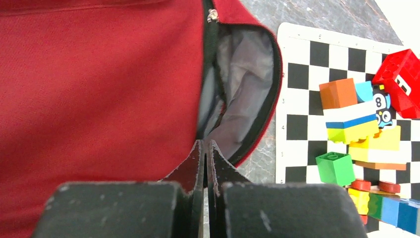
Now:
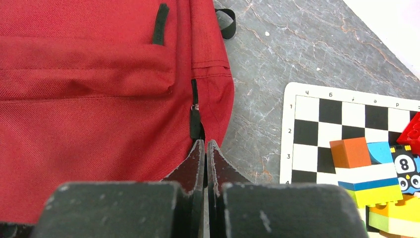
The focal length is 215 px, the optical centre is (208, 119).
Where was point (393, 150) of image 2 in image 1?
[372, 90]
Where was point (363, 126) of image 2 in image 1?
[346, 69]
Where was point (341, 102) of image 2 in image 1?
[328, 45]
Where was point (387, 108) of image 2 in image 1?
[365, 51]
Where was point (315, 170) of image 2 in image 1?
[306, 113]
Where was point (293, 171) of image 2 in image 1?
[288, 115]
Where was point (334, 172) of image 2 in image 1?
[322, 114]
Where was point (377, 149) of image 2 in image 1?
[362, 89]
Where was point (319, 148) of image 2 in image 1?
[310, 91]
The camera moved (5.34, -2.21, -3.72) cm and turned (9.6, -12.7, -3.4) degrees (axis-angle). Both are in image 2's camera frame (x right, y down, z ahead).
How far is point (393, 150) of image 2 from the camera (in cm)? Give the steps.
Match in image 1: (372, 90)
Lens distortion: small
Corrected for the turn = (372, 90) rotated by (-9.6, 12.7, 3.4) degrees = (464, 137)
Disparity in x = 464 - 393 = 71 px
Pixels from centre = 464 - 208 = 256 px
Depth = (focal length × move right - pixels from centre × move ahead) / disparity = (215 × 5.34 - 256 × (-3.72)) / 71 = (1148.1 - (-952.32)) / 71 = 2100.42 / 71 = 29.6 cm
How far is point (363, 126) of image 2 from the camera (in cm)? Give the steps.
Match in image 1: (346, 69)
Lens distortion: small
Corrected for the turn = (346, 69) rotated by (-9.6, 12.7, 3.4) degrees = (423, 111)
Disparity in x = 423 - 363 = 60 px
Pixels from centre = 423 - 208 = 215 px
Depth = (focal length × move right - pixels from centre × move ahead) / disparity = (215 × 5.34 - 215 × (-3.72)) / 60 = (1148.1 - (-799.8)) / 60 = 1947.9 / 60 = 32.5 cm
